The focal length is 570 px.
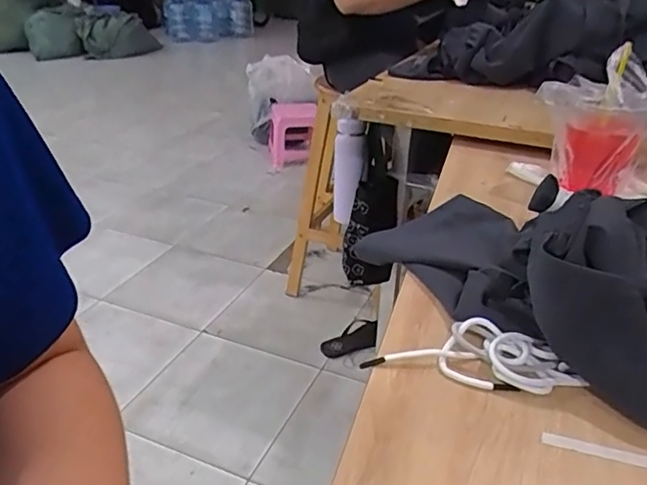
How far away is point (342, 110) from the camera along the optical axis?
1084 millimetres

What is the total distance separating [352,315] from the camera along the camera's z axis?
6.003ft

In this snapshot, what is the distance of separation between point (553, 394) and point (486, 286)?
0.378 feet

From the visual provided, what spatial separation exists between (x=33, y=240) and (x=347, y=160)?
1.058m

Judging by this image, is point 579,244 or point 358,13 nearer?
point 579,244

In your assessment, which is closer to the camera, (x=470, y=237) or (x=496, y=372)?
(x=496, y=372)

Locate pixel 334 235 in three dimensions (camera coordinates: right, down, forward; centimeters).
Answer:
(3.4, -2.1, 174.6)

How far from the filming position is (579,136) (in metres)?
0.790

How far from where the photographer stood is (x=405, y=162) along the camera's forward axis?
1.331m

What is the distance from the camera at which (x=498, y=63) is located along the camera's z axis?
118.6 cm

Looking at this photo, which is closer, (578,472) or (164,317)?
(578,472)

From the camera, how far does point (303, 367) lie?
5.376 ft

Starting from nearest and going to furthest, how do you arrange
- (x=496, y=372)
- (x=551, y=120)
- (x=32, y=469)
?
(x=32, y=469) → (x=496, y=372) → (x=551, y=120)

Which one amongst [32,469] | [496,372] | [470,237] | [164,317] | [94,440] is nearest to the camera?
[32,469]

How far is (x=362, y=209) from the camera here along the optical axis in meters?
1.303

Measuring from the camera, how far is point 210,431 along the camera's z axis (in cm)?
140.4

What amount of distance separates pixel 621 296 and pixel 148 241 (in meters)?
2.038

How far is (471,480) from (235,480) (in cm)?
100.4

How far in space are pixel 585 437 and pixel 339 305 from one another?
146.9cm

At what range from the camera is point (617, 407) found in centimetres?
46.5

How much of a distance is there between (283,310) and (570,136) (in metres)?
1.246

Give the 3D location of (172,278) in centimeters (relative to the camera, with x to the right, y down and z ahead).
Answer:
(-53.7, 12.9, 202.3)

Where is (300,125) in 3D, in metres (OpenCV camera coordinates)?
(-0.119, -0.591, 2.875)
